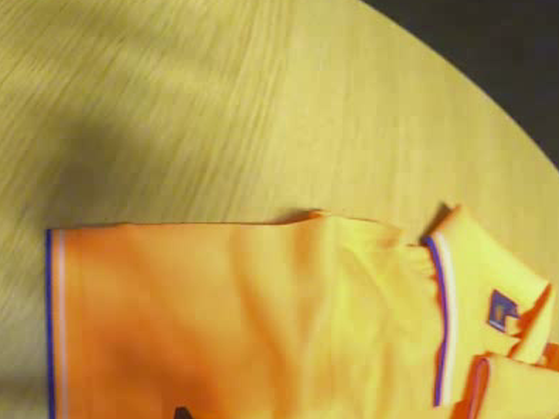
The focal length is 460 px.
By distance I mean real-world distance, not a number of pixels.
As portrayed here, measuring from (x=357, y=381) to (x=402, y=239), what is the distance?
0.287ft

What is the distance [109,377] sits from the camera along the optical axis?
0.490 ft

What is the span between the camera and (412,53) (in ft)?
1.176

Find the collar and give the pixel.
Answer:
[477,305]

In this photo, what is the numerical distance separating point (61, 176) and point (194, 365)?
0.104 metres

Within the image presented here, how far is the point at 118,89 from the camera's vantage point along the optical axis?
0.198 meters

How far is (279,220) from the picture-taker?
217mm

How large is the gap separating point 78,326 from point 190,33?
184 mm

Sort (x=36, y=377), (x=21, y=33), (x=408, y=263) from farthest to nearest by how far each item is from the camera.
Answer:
(x=408, y=263)
(x=21, y=33)
(x=36, y=377)

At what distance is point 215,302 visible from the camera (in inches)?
7.05

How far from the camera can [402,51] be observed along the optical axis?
13.74 inches

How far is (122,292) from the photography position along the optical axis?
162mm

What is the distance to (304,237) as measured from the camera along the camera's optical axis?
21.0cm

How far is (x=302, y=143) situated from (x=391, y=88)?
12.0 cm

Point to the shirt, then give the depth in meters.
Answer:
(229,346), 0.176 meters

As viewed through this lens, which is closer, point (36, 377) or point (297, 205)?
point (36, 377)

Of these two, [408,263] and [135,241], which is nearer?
[135,241]

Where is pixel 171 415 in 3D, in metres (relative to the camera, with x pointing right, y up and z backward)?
(-0.034, -0.090, -0.156)

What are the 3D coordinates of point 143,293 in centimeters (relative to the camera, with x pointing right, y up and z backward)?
(-5.1, -3.7, -16.6)
